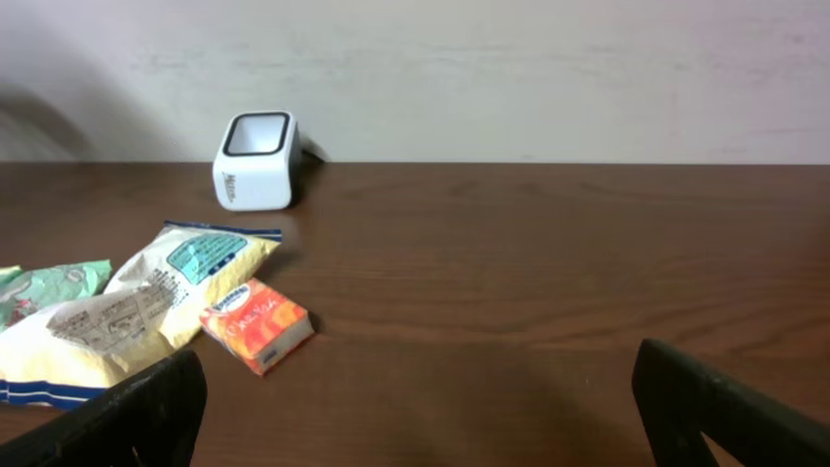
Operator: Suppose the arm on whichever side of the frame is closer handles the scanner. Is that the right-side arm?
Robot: no
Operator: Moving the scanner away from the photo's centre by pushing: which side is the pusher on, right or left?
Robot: right
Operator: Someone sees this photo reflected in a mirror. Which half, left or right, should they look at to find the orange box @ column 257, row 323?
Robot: right
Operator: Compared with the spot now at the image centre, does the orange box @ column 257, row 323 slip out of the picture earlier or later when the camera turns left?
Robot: later
